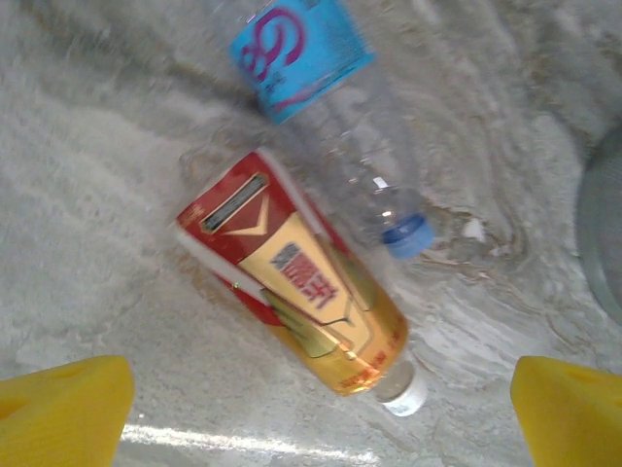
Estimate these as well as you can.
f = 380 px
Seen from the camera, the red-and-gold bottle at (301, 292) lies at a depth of 7.5 in.
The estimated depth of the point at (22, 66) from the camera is 8.3 in.
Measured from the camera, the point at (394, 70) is 11.2 in away.
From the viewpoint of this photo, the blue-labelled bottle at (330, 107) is 8.0 in away.
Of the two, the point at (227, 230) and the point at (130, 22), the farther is the point at (130, 22).
